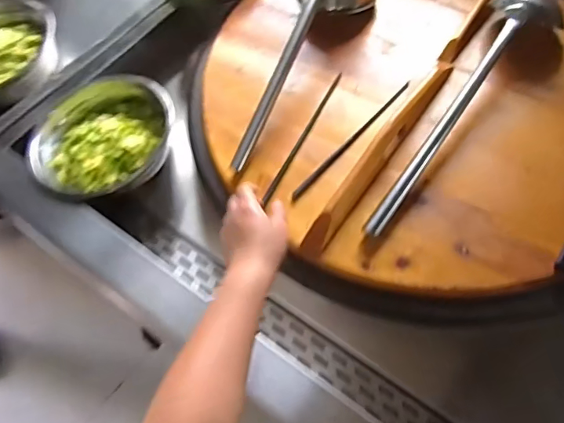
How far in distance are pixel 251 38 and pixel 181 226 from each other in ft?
1.145

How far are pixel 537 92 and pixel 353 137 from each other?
0.292 metres

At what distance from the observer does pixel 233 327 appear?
41.8 cm

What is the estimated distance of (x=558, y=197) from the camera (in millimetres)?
619

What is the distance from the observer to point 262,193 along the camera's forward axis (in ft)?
2.311

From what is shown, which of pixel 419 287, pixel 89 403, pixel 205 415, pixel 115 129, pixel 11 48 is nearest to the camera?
pixel 205 415

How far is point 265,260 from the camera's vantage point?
1.606 feet

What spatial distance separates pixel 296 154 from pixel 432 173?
0.202 meters

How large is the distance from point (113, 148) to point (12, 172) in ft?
0.508

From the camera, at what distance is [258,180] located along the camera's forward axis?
0.715 meters

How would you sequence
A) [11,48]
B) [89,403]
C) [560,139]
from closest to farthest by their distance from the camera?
[560,139] → [11,48] → [89,403]

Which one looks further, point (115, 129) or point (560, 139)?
point (115, 129)

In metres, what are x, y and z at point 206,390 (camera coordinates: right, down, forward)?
(-0.056, 0.135, 0.369)

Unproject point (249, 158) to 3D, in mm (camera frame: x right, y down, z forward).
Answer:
(-46, -77, 723)

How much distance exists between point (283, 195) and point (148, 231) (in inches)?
10.22

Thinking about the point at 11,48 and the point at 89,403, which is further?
the point at 89,403

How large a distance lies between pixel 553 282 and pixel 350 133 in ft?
1.139

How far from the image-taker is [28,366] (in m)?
1.475

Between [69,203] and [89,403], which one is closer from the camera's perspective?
[69,203]

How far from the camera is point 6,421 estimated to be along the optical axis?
4.614 feet

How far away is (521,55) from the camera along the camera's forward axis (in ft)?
2.373

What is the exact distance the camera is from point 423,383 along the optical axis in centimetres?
88.6

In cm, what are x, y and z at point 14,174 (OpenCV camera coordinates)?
(-41.5, -5.7, 80.7)
